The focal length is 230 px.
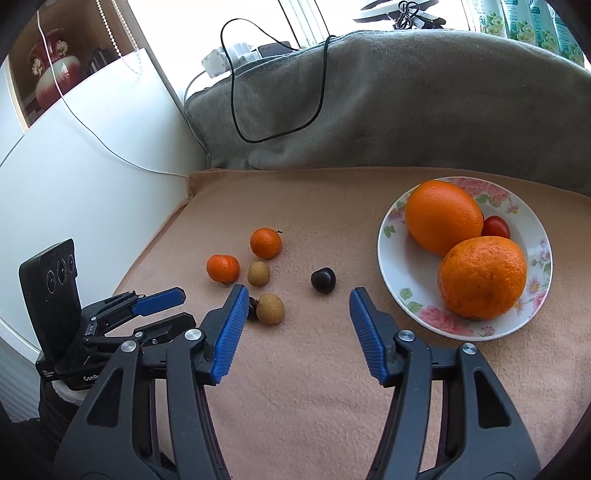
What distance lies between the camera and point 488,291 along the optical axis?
0.10m

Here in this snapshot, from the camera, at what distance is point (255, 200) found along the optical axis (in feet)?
1.21

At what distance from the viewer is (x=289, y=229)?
0.29 meters

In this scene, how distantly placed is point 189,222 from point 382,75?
1.314 ft

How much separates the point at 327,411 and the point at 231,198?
0.37 metres

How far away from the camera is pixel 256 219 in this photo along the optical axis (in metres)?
0.34

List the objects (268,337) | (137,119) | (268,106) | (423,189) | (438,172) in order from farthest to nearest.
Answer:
1. (137,119)
2. (268,106)
3. (438,172)
4. (268,337)
5. (423,189)

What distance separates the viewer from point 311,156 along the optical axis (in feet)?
1.04

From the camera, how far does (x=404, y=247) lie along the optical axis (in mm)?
195

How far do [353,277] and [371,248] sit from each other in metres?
0.04

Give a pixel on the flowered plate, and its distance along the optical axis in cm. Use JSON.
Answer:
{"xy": [391, 229], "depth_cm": 20.4}

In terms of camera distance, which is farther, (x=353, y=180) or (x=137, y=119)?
(x=137, y=119)

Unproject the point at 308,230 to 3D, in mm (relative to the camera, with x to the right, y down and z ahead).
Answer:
(15, -3, 278)

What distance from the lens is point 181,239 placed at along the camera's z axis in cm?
37.9

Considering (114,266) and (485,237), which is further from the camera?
(114,266)

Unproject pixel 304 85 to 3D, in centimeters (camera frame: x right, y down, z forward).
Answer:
(1.0, -18.9, 24.7)

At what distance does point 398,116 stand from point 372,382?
0.855 ft

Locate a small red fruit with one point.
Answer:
[496,227]

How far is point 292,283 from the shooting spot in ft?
0.77
